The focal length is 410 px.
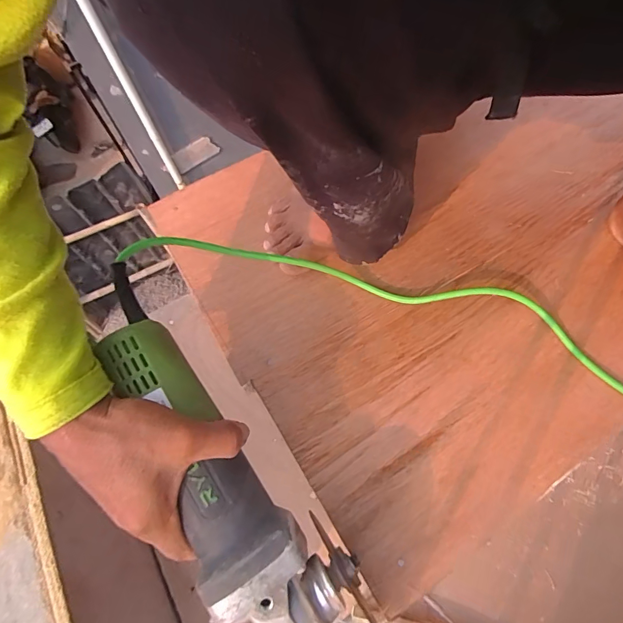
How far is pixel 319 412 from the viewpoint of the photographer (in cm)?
38.1

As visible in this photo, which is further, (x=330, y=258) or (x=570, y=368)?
(x=330, y=258)

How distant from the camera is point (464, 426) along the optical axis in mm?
361

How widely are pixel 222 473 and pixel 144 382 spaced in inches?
3.32

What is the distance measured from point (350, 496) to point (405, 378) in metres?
0.118

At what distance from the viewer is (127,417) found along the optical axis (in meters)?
0.261

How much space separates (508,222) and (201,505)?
0.436 m

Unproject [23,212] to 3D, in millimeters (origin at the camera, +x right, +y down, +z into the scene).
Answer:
(-165, -57, 255)

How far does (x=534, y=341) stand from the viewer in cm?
39.5

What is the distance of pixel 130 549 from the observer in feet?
1.504

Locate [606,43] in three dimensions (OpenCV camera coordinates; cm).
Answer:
(21.6, -19.6, 27.8)

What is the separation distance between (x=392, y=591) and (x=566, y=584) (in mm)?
286

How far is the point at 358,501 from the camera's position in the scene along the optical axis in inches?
13.42

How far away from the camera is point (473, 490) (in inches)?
13.16

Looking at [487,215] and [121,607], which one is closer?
[121,607]

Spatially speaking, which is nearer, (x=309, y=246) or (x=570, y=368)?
(x=570, y=368)

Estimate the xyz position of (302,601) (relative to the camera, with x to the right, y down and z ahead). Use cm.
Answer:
(-0.5, 19.2, 27.0)

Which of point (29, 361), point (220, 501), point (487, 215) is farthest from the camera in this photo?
point (487, 215)

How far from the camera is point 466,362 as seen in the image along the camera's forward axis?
0.391 meters

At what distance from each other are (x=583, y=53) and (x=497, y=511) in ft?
1.219

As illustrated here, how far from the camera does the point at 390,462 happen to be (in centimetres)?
35.3

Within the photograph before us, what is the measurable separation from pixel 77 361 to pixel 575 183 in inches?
22.17

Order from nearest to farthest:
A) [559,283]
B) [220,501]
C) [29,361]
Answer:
[29,361] < [220,501] < [559,283]
